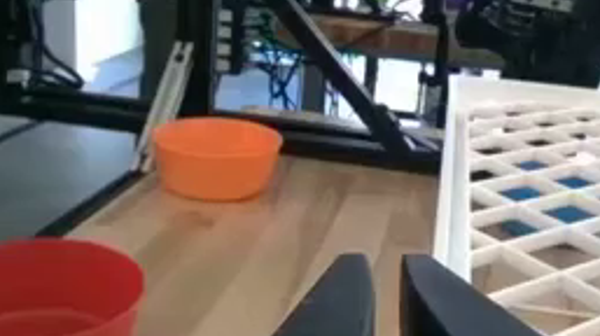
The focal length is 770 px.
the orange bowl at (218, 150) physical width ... 10.4cm
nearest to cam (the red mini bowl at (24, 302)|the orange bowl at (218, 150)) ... The red mini bowl
